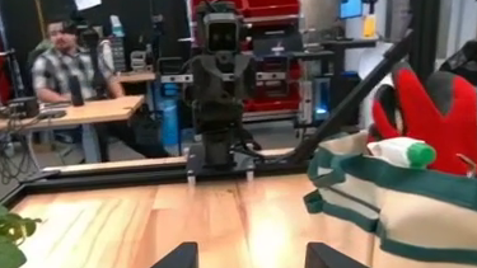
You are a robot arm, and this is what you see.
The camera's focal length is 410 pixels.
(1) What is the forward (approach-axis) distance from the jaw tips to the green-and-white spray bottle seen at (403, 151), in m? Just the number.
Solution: 0.195
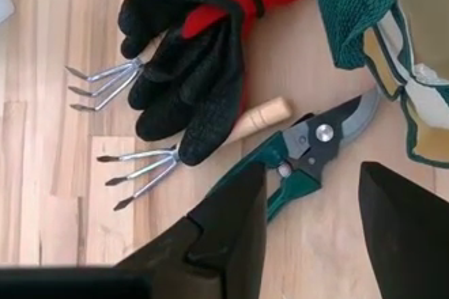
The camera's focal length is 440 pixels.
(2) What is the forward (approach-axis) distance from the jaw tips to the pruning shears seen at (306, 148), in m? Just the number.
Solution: 0.188
